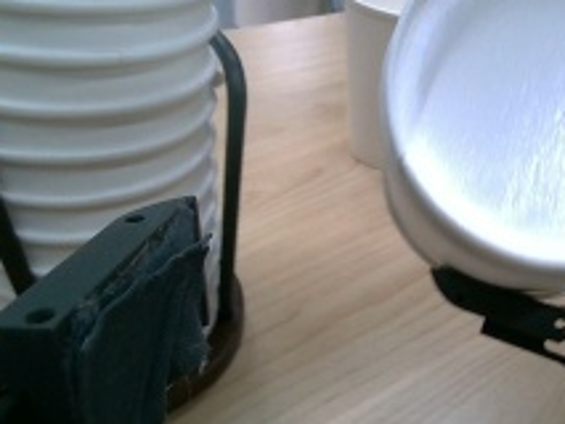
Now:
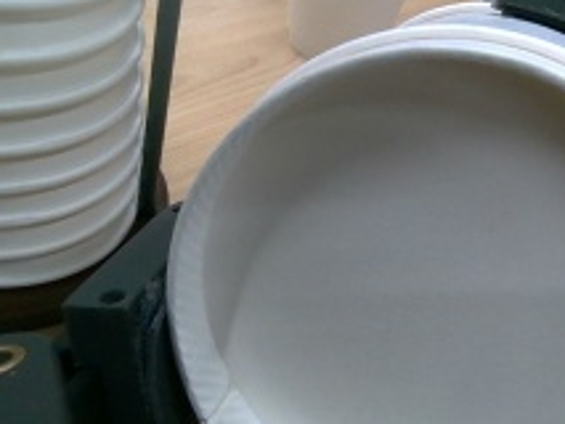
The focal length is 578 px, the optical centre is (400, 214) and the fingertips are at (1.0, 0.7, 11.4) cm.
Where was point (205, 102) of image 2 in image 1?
[276, 212]
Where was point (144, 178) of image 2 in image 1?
[223, 269]
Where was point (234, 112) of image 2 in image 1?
[302, 219]
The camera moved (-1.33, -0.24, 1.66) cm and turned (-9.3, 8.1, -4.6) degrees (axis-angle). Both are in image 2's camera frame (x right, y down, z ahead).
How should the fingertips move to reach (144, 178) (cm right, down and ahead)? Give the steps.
In image 1: (223, 269)
Lens distortion: too large to triangulate
Depth ≈ 21.1 cm
Right of the camera = (x - centre x) * depth / focal length = (144 - 400) * 21.1 / 578 = -9.3 cm
Down from the camera = (y - centre y) * depth / focal length = (178 - 214) * 21.1 / 578 = -1.3 cm
From the fingertips = (right, down, depth) - fingertips = (-9.3, -1.3, 21.1) - (1.0, 0.7, 11.4) = (-10.3, -2.0, 9.7) cm
Between the fingers? no
